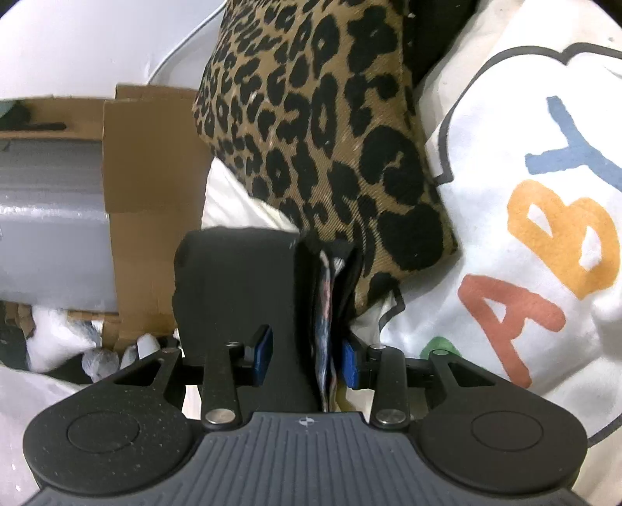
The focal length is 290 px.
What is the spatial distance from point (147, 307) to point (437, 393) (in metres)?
0.893

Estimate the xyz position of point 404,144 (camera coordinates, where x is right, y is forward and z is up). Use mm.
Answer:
(36, 97, 44)

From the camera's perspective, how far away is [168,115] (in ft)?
1.128

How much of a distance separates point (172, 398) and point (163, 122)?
40.9 cm

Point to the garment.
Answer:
(237, 296)

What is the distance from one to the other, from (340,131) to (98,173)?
0.777 meters

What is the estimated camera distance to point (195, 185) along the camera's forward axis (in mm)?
476

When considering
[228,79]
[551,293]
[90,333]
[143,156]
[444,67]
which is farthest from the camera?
[90,333]

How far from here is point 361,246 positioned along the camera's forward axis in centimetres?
12.2

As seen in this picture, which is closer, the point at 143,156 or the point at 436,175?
the point at 436,175

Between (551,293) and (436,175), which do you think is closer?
(551,293)

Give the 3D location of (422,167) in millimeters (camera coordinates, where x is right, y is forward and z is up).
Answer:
(44, 100, 36)

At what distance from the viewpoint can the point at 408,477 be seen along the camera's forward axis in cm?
3.8

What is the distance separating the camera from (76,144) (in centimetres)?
60.1

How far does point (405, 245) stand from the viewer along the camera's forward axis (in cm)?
10.2

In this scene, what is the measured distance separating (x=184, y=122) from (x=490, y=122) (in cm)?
41.1

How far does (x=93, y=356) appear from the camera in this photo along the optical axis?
0.784 meters

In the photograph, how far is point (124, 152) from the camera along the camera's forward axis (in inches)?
13.86
